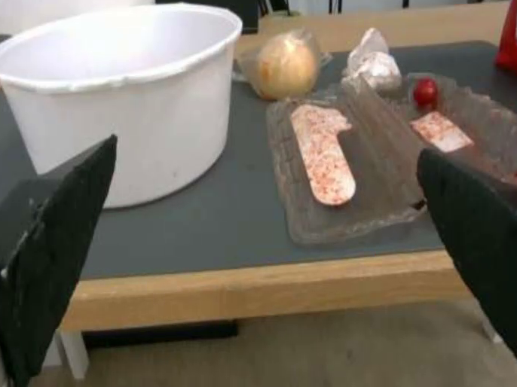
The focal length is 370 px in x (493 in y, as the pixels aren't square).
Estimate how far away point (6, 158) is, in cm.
37.7
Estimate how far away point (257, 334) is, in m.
1.169
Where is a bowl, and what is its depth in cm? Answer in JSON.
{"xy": [117, 94], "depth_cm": 25.0}
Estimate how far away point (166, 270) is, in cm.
25.0
